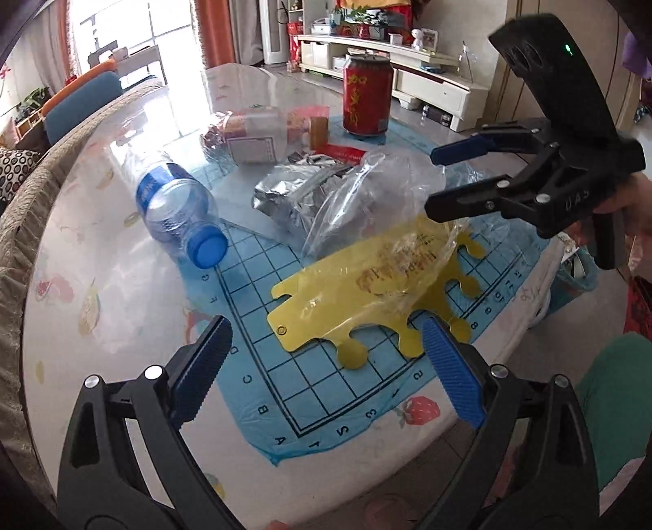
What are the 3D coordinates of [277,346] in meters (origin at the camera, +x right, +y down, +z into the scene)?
(-0.039, 0.067, 0.178)

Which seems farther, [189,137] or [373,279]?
[189,137]

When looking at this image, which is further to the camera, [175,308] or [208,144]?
[208,144]

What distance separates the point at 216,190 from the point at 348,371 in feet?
0.831

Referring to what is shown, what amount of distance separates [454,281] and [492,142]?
12.2 centimetres

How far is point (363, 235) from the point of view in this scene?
20.7 centimetres

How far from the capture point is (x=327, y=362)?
17.2 centimetres

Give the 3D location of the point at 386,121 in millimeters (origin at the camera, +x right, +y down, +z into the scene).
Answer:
(75, -178, 296)

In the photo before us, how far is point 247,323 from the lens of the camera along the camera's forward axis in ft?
0.620

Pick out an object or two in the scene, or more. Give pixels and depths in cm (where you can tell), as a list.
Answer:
- crushed silver foil packet [286, 191]: 20.3 cm
- red drink can [366, 96]: 26.1 cm
- clear water bottle [175, 207]
- yellow cut-out card [327, 310]: 19.2 cm
- crumpled clear plastic bag [366, 191]
- blue grid mat [310, 387]: 16.1 cm

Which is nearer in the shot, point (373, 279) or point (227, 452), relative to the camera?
point (227, 452)

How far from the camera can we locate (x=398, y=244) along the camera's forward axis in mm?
205

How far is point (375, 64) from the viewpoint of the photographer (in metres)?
0.224

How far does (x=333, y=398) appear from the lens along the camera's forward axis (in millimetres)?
156

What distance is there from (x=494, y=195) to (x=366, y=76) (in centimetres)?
22.2

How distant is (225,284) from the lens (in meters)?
0.210

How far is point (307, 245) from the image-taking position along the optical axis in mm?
217

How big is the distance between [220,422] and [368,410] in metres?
0.107
